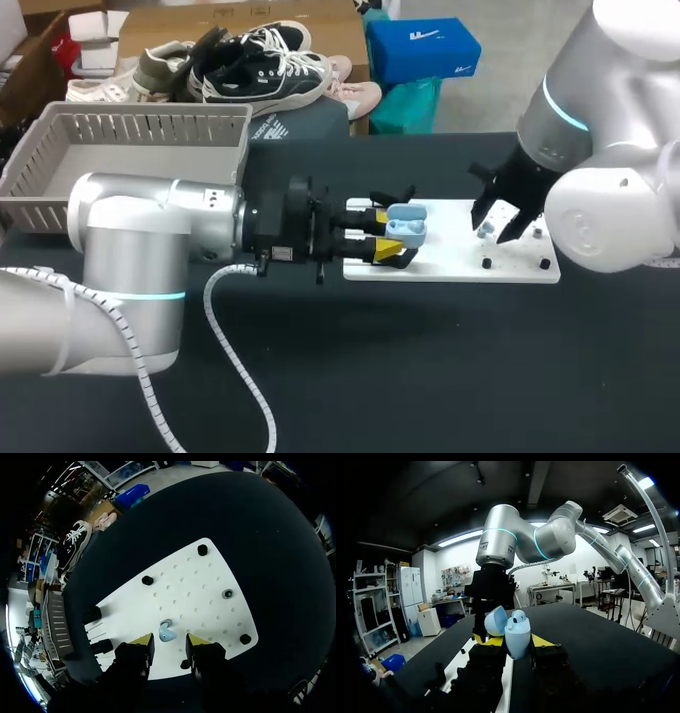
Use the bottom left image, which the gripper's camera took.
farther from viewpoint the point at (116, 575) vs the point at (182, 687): the point at (116, 575)
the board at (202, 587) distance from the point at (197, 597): 0.013 m
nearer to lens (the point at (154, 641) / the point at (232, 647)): the point at (232, 647)
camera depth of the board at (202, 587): 0.128 m
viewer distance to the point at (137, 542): 0.174 m
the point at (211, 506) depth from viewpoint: 0.139 m
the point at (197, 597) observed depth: 0.128 m
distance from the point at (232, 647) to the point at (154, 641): 0.101 m
